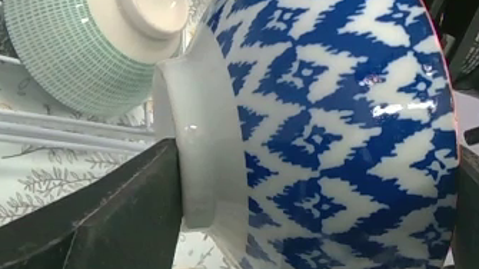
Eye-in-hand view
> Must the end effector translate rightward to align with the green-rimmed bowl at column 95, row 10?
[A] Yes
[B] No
B
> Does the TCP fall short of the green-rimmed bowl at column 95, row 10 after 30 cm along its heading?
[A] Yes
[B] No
B
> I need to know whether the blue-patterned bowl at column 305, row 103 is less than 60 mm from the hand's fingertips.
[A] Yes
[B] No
A
